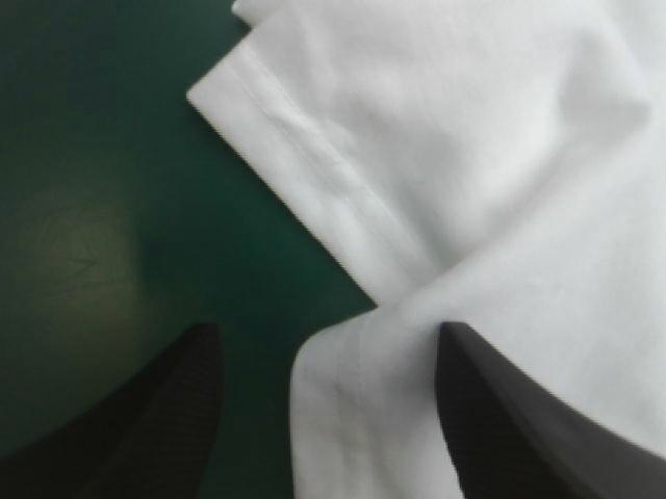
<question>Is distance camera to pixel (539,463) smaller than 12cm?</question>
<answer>Yep</answer>
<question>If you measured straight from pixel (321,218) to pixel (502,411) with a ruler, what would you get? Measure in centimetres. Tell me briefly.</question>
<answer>My estimate is 6cm.</answer>
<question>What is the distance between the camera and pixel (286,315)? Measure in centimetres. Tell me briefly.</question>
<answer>Depth: 14cm.</answer>
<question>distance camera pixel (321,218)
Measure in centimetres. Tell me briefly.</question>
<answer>13cm, roughly.</answer>
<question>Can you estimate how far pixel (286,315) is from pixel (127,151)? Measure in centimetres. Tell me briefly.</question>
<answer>The distance is about 6cm.</answer>
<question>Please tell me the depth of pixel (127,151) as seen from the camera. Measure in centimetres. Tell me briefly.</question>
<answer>It's roughly 13cm from the lens.</answer>
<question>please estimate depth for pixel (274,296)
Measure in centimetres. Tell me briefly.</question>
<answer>14cm, roughly.</answer>
